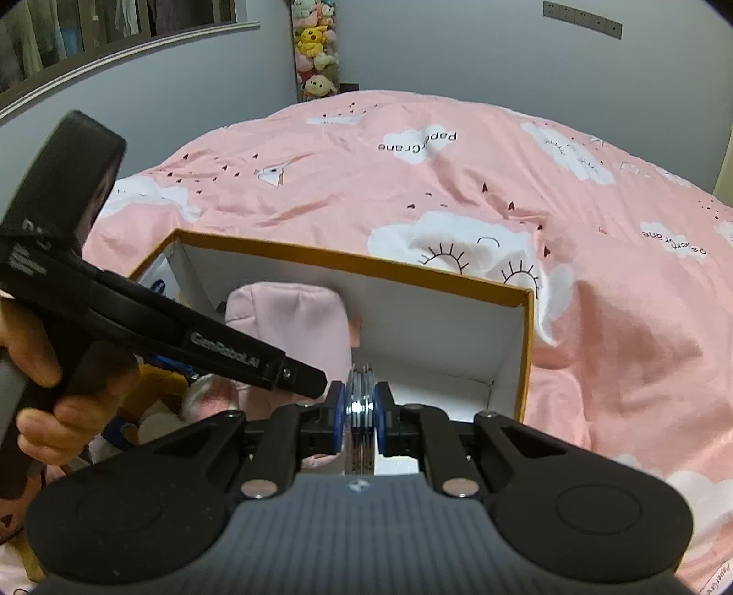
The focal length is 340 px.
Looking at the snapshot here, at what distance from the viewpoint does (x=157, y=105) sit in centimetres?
106.7

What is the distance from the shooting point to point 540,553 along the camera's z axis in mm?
35

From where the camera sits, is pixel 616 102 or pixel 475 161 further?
pixel 616 102

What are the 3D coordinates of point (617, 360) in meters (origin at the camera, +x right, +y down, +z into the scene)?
(0.211, 0.046, 0.221)

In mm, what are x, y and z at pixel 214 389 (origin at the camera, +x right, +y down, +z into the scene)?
(-97, 56, 209)

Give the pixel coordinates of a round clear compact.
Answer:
(361, 426)

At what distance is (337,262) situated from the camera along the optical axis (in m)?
0.227

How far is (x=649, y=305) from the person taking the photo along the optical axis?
20.3cm

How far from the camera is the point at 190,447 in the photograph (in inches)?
2.77

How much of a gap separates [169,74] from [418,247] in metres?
1.449

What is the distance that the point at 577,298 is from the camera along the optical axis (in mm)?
256

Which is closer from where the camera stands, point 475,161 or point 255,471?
point 255,471

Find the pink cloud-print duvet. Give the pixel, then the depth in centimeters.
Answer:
(503, 174), 46.7 centimeters

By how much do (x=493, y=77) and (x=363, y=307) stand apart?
5.546 feet

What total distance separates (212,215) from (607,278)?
487 mm

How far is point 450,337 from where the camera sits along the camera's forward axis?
0.236 metres

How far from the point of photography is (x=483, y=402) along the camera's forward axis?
25.2 centimetres

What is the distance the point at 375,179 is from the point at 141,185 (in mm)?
395

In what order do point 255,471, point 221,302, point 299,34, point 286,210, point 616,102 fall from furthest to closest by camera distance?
point 299,34 → point 616,102 → point 286,210 → point 221,302 → point 255,471
